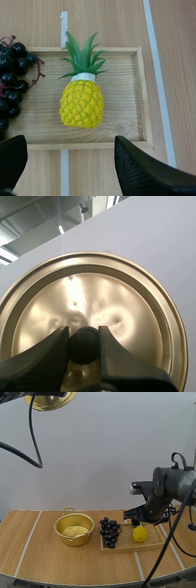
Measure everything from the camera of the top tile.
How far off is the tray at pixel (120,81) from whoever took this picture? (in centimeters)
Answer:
27.0 centimeters
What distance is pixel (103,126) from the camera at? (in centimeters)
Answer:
24.7 centimeters
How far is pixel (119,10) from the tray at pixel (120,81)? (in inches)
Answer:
6.1 inches
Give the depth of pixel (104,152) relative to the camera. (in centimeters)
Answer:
24.5 centimeters
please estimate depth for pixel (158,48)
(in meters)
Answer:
0.303 meters
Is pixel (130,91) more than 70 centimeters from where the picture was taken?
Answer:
no
